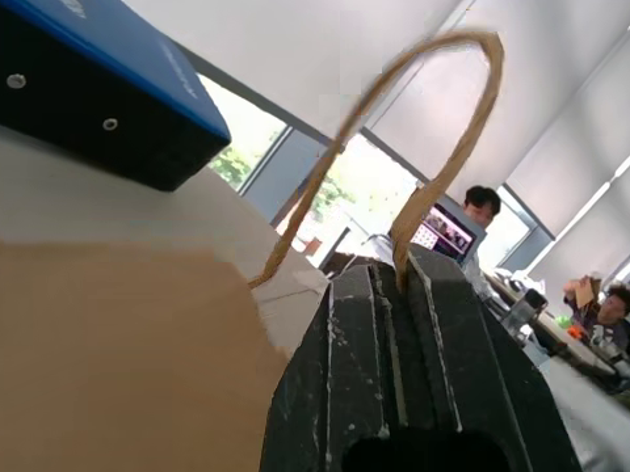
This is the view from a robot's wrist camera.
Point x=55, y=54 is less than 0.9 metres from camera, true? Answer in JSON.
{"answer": true}
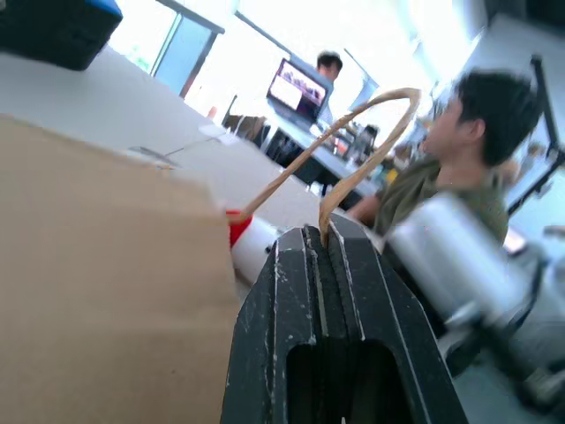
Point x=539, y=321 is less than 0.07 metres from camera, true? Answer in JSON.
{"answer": false}
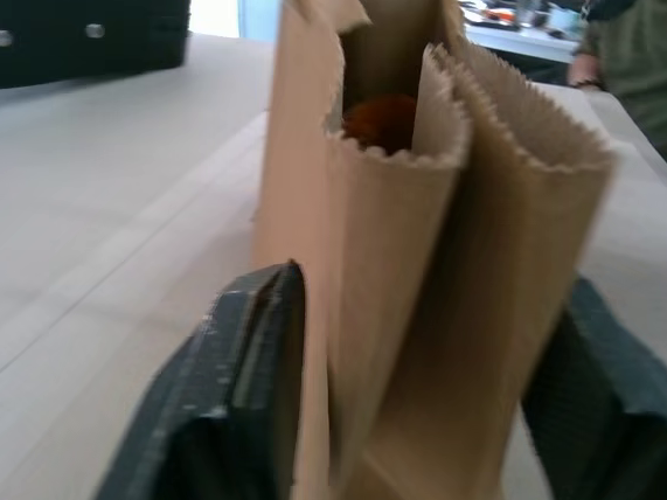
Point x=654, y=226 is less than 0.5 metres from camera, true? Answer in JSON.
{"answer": true}
